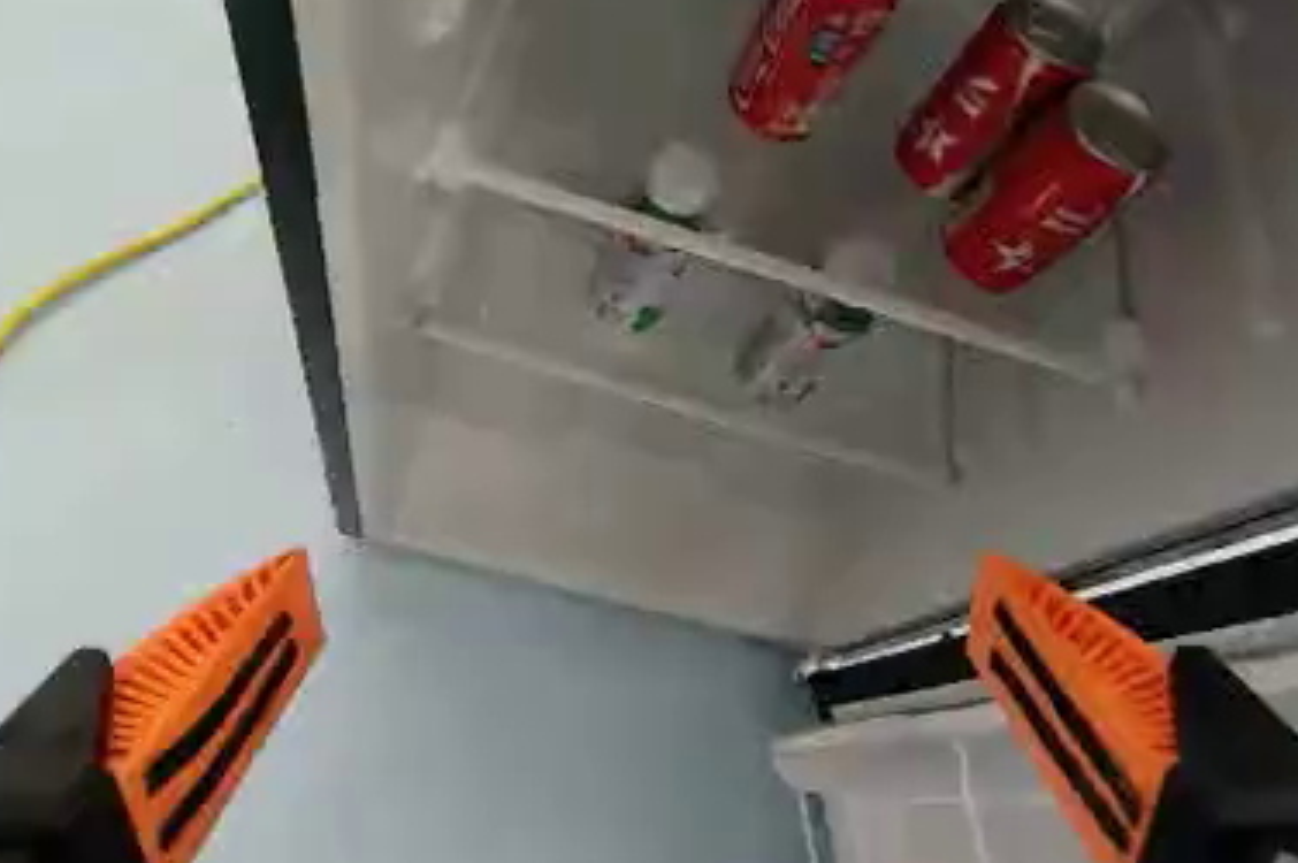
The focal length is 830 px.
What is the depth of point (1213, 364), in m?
0.41
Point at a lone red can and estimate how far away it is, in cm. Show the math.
Location: (823, 25)
Opposite edges: (764, 6), (859, 54)
Apparent size = sqrt((859 - 764)^2 + (54 - 6)^2) = 106 px
True size ≈ 5.3 cm
Distance from the camera = focal length * true size / apparent size = 830 * 5.3 / 106 = 41.5 cm
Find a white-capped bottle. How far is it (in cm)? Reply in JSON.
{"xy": [640, 284], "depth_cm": 54.3}
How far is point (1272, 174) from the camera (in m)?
0.40
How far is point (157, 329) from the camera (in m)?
0.71
